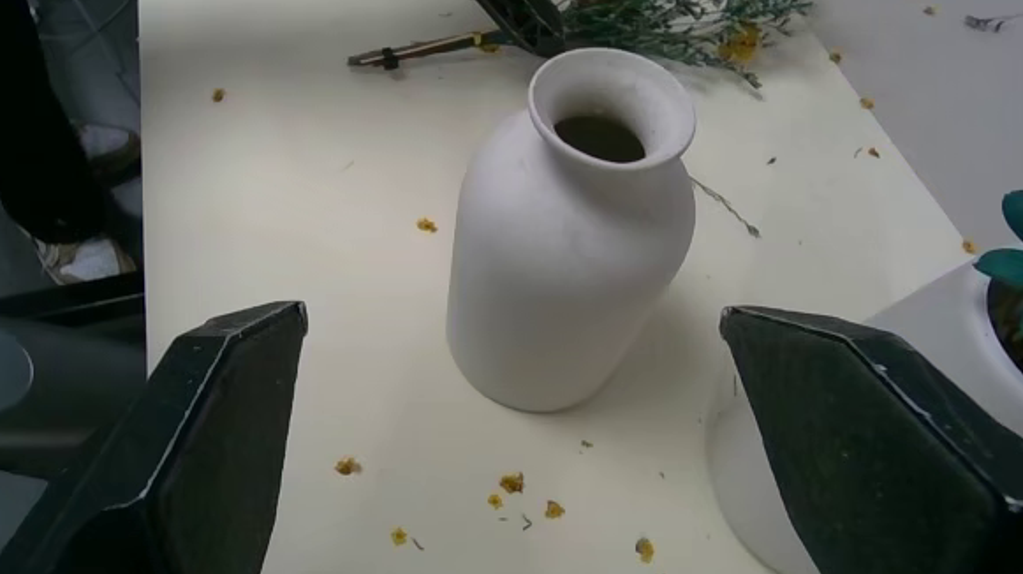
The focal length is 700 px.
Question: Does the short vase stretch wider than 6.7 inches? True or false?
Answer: false

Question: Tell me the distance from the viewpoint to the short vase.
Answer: about 7.8 inches

